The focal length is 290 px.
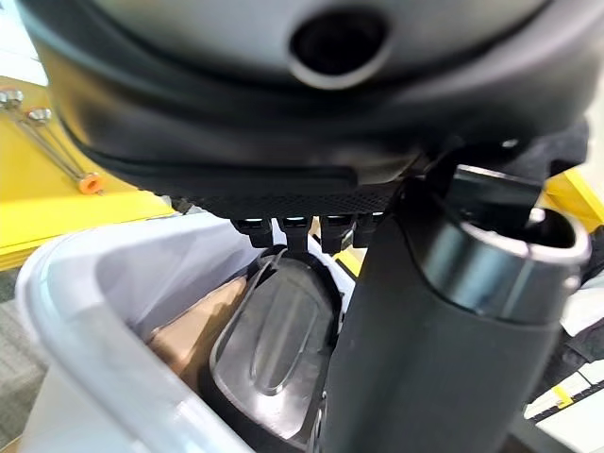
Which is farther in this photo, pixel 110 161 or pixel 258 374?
pixel 258 374

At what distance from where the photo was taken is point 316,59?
45 mm

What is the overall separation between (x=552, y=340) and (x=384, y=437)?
0.148 ft

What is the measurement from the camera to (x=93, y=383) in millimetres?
146

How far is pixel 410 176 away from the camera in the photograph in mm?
68

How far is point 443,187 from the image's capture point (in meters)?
0.060

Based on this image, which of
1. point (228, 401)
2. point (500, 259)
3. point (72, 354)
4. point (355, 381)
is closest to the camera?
point (500, 259)

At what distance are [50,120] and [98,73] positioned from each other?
2.697 ft

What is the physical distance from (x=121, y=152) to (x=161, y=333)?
0.261m

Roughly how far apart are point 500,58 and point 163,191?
0.235ft

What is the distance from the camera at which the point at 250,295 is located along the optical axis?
321 millimetres

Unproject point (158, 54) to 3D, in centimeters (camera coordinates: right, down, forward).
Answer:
(-2.5, -2.9, 4.5)

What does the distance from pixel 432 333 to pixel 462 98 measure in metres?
0.046

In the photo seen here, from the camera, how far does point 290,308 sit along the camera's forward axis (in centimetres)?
34.9

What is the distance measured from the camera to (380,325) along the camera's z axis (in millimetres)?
70

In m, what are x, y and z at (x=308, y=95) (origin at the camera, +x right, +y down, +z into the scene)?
(-0.001, -0.025, 0.050)

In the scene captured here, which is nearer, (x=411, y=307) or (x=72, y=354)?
(x=411, y=307)

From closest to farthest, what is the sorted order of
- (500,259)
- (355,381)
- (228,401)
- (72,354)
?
(500,259)
(355,381)
(72,354)
(228,401)

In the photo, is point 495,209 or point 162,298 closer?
point 495,209

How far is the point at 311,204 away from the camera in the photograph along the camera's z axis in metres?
0.083

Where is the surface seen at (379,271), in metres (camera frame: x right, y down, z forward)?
(0.016, 0.008, 0.073)

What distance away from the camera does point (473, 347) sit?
0.060 metres

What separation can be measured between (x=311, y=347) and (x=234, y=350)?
3.83 inches
